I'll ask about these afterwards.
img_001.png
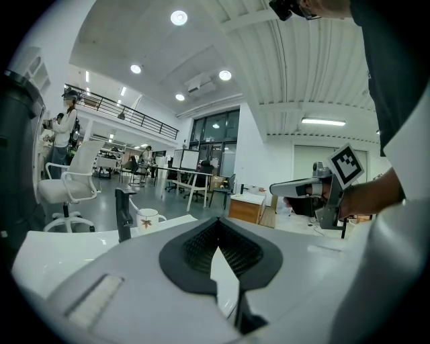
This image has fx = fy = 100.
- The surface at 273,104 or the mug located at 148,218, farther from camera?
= surface at 273,104
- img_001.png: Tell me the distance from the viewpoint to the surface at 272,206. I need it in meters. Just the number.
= 3.36
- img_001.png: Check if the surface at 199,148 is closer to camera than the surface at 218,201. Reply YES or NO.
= NO
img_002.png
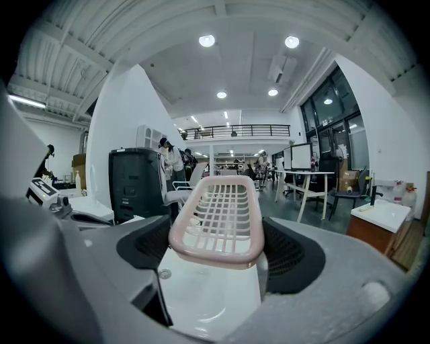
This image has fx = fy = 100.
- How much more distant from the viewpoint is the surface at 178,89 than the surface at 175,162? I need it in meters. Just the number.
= 2.61
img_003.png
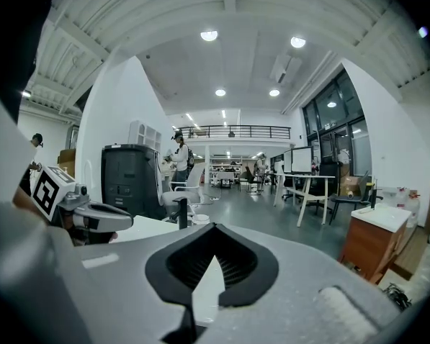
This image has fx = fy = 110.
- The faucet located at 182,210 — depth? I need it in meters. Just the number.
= 0.45
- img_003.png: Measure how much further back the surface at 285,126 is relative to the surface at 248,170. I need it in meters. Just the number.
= 2.08
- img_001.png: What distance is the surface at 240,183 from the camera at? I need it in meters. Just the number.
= 4.15
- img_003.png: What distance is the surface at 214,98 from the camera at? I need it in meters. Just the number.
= 5.72
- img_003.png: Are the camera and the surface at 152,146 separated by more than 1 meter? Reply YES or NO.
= YES
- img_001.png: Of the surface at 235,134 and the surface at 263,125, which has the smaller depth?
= surface at 263,125
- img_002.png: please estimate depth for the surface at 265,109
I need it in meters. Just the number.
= 5.65
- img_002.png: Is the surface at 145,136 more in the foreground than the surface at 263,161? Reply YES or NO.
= YES
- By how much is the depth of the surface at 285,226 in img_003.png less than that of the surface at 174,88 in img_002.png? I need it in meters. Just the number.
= 3.41
